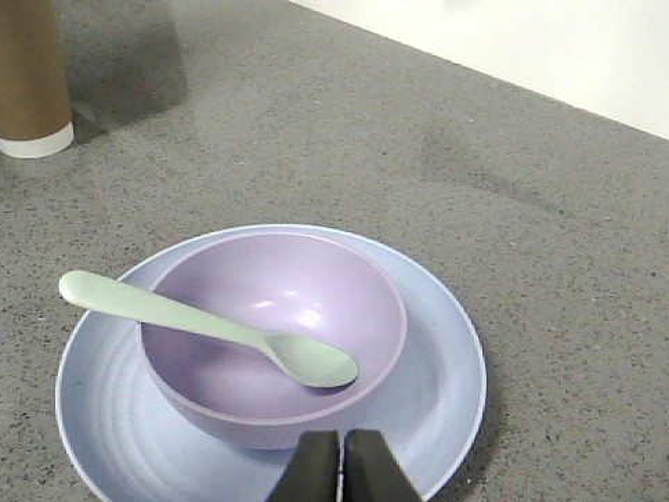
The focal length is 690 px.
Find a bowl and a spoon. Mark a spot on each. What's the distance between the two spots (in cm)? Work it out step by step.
Bowl: at (268, 280), depth ~ 41.0 cm
Spoon: at (308, 360), depth ~ 37.9 cm
Gap in the image plane ~ 5.3 cm
Depth gap = 41.0 - 37.9 = 3.1 cm
Distance = sqrt(gap in the image plane**2 + depth gap**2) = sqrt(5.3**2 + 3.1**2) = 6.1 cm
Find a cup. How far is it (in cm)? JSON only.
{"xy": [4, 42], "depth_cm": 48.1}
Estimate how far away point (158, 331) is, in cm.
35.6
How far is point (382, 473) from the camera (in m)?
0.100
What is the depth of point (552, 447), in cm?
37.4
